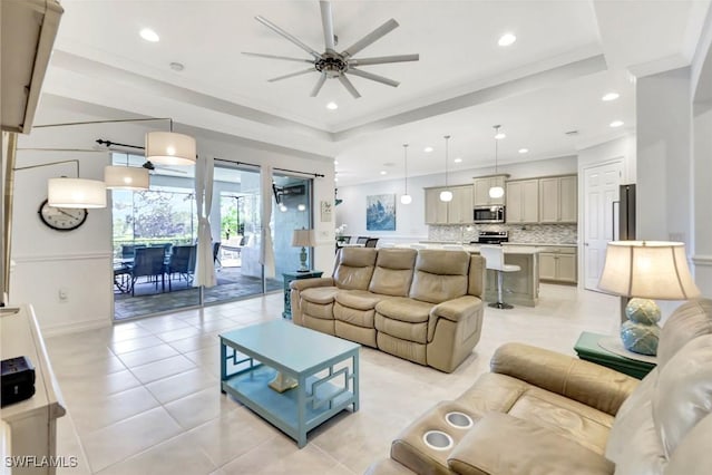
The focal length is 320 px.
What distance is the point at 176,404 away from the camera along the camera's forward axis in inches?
91.7

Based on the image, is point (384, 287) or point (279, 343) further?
point (384, 287)

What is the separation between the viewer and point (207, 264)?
194 inches

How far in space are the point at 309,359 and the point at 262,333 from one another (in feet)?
2.08

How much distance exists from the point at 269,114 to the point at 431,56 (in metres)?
2.47

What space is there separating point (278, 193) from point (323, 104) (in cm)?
223

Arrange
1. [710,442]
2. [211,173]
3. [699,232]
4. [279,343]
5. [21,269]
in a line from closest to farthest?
1. [710,442]
2. [279,343]
3. [699,232]
4. [21,269]
5. [211,173]

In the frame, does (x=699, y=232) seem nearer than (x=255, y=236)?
Yes

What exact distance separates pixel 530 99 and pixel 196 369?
466 centimetres

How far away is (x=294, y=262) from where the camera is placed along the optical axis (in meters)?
6.40

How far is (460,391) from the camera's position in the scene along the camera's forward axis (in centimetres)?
249

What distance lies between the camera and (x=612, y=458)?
0.94m

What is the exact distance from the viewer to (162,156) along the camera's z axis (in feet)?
7.77

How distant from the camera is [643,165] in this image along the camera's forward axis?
3165 millimetres

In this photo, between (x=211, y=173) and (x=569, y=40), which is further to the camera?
(x=211, y=173)

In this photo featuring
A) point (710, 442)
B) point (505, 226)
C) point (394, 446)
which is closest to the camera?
point (710, 442)

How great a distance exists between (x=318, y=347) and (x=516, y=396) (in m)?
1.27

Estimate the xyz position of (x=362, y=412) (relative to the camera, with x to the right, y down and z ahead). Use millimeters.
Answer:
(47, 1223, 2241)

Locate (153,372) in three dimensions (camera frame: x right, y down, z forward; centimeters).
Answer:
(-179, 119, 282)

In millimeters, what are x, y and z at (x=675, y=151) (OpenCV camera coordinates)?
(3041, -822, 3026)

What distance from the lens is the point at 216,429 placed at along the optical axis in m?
2.04

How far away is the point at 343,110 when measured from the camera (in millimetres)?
4797

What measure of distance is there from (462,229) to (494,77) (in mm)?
5347
